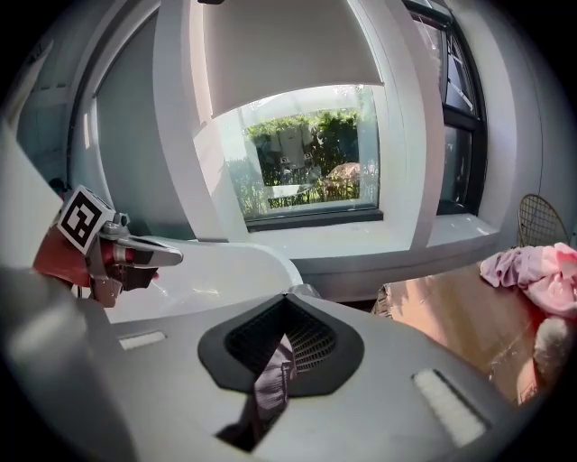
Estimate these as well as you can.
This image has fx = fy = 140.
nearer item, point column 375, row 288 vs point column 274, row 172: point column 375, row 288
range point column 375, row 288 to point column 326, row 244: 0.35 m
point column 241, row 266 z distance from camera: 0.56 m
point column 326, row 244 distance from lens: 0.62 m
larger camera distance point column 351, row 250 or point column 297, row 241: point column 297, row 241
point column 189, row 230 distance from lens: 0.83 m
